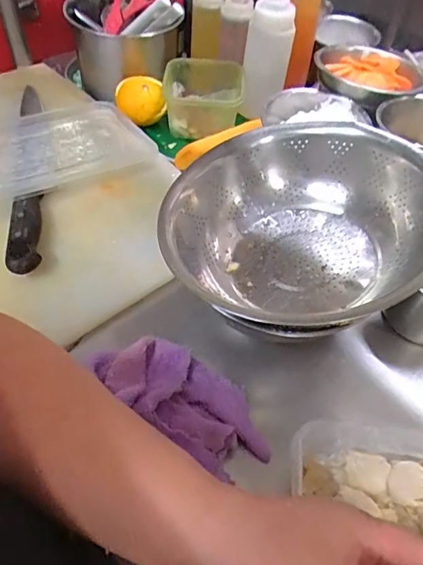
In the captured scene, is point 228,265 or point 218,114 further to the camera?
point 218,114

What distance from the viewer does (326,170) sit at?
1.642 feet

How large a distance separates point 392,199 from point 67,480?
0.384 m

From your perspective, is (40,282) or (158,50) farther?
(158,50)

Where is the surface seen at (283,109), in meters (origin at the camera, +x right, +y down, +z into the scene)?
(0.095, -0.230, 0.598)

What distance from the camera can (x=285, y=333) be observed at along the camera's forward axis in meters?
0.388

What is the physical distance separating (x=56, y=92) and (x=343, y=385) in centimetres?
59.8

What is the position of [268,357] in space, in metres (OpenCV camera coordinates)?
(0.062, 0.081, 0.488)

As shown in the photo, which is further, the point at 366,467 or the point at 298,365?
the point at 298,365

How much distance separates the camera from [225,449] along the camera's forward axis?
1.256 ft

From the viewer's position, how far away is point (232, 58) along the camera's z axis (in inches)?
26.98

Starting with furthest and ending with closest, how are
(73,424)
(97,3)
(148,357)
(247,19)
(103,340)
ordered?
(97,3)
(247,19)
(103,340)
(148,357)
(73,424)

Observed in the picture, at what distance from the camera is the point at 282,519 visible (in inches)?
8.80

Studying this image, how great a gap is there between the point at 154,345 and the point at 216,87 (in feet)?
1.477

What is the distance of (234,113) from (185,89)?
0.090 metres

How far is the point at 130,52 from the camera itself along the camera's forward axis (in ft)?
2.108

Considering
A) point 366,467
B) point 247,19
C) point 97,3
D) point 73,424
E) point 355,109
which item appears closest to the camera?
point 73,424

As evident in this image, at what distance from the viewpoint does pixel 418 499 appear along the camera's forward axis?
35.0cm

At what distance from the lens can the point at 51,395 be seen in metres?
0.246

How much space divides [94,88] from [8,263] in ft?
1.228

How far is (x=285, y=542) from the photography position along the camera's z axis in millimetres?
216

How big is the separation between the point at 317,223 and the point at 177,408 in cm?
25.2

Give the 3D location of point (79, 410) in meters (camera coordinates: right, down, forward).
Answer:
(-0.073, 0.070, 0.247)
